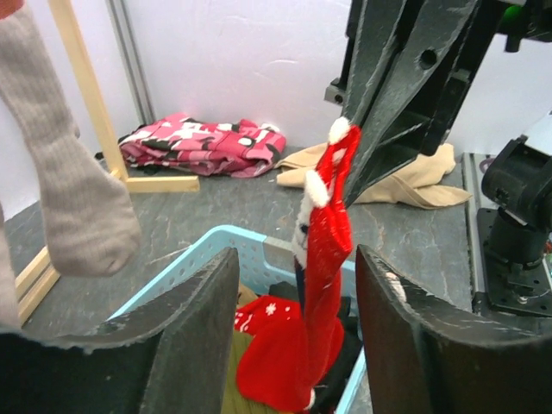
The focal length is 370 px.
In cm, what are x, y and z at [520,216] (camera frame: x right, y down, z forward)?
(26.5, 1.0, 38.4)

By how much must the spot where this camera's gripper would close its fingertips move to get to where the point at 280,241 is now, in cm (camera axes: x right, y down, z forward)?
(-0.3, 1.8, 24.8)

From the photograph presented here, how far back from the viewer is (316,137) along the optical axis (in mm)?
814

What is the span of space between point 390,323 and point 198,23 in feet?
2.704

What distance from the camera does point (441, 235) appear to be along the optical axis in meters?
0.514

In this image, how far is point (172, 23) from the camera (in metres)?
0.791

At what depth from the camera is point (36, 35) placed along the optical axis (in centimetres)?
25.4

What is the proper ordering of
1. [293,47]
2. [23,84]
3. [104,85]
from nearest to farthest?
[23,84]
[293,47]
[104,85]

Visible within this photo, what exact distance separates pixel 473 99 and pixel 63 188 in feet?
2.197

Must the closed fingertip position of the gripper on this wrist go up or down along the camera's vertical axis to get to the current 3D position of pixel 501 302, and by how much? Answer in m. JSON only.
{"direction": "down", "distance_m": 0.088}

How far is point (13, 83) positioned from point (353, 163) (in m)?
0.224

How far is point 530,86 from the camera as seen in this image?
617 mm

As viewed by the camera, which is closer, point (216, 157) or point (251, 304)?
point (251, 304)

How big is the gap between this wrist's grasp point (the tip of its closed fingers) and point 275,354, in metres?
0.165

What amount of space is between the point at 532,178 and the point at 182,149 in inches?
21.65

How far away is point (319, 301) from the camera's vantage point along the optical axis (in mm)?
147

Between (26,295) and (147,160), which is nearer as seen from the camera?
(26,295)

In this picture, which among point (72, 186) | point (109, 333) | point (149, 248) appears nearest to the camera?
point (109, 333)

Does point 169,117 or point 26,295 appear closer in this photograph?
point 26,295

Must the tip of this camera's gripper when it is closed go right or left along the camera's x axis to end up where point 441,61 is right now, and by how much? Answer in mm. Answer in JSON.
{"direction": "right", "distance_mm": 65}

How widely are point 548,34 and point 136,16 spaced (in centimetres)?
79.9

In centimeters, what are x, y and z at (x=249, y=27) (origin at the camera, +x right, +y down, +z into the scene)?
(-5.1, -35.5, 73.8)

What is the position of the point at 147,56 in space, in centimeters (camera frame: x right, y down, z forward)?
(-28.8, -33.8, 85.6)

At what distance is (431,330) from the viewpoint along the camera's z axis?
2.54 inches

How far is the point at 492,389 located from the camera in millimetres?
39

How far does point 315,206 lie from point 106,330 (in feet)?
0.265

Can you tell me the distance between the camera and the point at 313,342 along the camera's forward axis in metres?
0.165
